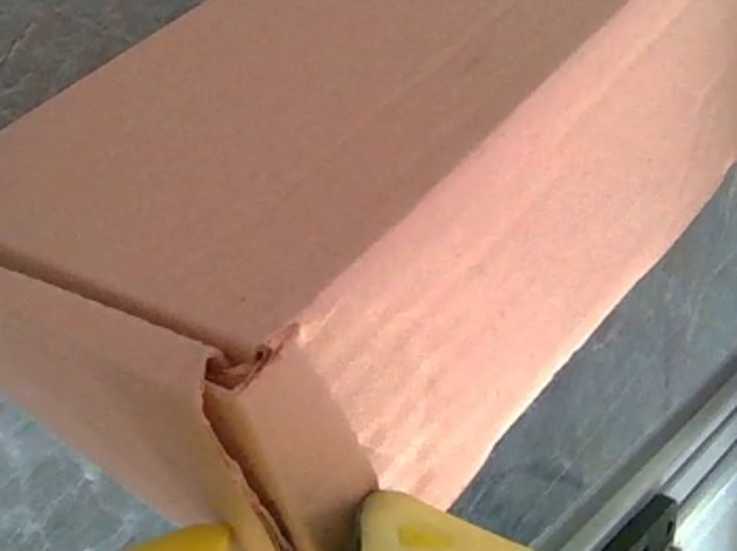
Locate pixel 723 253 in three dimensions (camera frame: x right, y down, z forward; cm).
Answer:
(19.8, -1.3, 49.0)

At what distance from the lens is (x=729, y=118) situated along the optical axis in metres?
0.146

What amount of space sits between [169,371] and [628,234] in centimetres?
7.6

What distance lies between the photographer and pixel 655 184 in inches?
5.10

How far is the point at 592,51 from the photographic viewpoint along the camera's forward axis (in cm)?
10.7

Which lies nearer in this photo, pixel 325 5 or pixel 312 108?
pixel 312 108

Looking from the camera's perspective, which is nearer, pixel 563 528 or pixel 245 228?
pixel 245 228

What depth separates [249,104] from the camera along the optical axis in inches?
4.86

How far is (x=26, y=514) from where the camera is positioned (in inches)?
6.93

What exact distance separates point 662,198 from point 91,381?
0.293 feet

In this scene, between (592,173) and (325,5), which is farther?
(325,5)

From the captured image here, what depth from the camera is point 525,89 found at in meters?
0.102

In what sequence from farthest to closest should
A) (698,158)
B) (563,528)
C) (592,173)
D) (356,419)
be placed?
(563,528) > (698,158) > (592,173) > (356,419)

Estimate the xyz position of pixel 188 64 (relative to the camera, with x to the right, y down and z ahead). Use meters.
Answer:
(-0.033, -0.038, 0.146)

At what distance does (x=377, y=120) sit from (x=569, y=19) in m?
0.030

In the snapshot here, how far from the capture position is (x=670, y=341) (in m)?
0.457

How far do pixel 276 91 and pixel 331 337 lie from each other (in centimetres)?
5.5

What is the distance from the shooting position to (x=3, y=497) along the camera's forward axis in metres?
0.171

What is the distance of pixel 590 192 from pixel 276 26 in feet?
0.219

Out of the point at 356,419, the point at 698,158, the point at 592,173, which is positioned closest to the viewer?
the point at 356,419

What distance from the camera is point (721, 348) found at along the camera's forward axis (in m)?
0.527

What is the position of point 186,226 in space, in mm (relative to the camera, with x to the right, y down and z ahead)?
(-22, -6, 98)

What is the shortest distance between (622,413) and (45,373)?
0.364 metres
